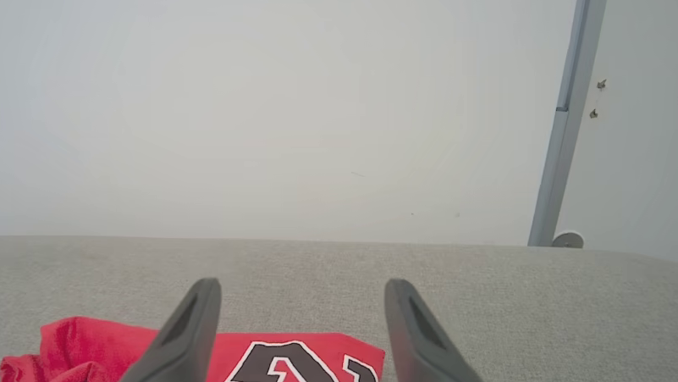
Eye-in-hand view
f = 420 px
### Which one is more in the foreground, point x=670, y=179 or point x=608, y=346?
Point x=608, y=346

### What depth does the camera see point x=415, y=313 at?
9.2 cm

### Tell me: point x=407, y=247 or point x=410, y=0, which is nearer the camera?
Point x=407, y=247

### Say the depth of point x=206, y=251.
43.3 cm

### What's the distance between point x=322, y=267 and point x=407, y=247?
9.4 cm

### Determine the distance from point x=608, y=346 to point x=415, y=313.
28.4 cm

